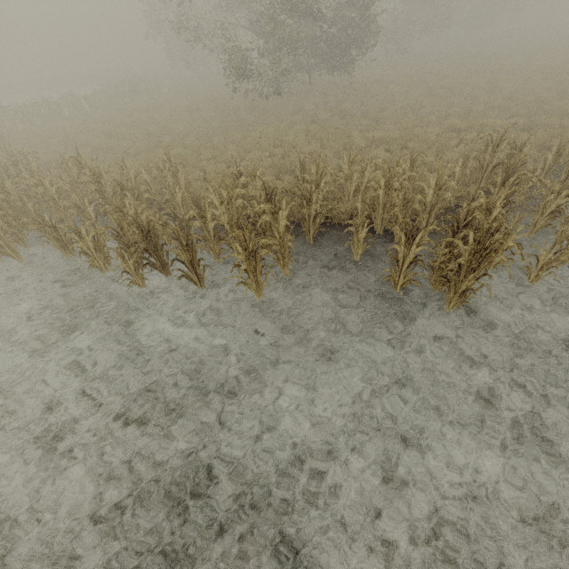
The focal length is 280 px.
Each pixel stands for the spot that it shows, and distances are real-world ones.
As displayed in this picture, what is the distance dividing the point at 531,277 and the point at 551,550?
4.69 m

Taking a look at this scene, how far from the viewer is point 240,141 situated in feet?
46.9

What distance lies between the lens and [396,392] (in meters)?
4.65

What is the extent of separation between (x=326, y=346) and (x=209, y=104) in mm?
23632

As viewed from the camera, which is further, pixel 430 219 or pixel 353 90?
pixel 353 90

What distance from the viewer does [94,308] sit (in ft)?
22.3

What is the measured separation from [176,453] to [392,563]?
310cm

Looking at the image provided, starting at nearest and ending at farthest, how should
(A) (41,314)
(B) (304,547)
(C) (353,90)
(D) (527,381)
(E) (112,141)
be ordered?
1. (B) (304,547)
2. (D) (527,381)
3. (A) (41,314)
4. (E) (112,141)
5. (C) (353,90)

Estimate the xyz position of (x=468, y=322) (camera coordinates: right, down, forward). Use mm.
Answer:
(3577, 733, 5516)

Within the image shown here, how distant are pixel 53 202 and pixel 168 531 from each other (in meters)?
9.97

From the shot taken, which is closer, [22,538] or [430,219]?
[22,538]

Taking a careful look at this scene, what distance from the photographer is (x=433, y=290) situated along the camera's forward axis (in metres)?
6.19

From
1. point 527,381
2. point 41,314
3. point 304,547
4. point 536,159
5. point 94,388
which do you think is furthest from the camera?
point 536,159

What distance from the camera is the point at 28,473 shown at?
168 inches

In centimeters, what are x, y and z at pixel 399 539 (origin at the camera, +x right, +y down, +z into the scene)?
(137, 303, 338)

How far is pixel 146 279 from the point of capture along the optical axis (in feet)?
22.1

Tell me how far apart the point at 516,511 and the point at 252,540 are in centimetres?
324

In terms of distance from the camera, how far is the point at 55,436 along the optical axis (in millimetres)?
4625

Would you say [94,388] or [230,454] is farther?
[94,388]

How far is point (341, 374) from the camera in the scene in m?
4.95

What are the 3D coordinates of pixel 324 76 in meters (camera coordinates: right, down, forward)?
(3.73, -19.56, 26.81)

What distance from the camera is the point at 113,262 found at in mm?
8055
